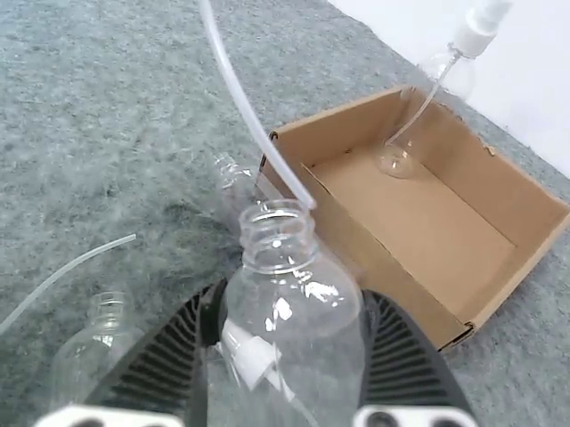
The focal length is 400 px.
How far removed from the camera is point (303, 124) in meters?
0.306

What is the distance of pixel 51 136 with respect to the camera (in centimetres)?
27.9

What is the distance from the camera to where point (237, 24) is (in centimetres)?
48.2

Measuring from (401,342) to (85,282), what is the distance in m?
0.194

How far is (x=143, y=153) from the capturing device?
0.960 ft

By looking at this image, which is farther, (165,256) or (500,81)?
(500,81)

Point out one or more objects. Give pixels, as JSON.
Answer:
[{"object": "open bottle", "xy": [289, 312]}]

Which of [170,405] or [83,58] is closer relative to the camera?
[170,405]

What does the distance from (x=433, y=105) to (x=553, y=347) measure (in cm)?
21.9

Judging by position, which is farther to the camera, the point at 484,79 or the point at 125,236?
the point at 484,79

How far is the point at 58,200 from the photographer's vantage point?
0.832 ft

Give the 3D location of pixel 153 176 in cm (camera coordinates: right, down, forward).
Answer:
(-9.9, -2.7, 28.4)

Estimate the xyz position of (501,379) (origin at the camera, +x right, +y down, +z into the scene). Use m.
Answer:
(0.146, 0.115, 0.281)

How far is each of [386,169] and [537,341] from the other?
7.46 inches

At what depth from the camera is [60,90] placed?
0.307m

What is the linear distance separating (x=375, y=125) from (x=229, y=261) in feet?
0.715

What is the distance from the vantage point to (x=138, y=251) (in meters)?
0.248

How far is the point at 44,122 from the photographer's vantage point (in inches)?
11.19
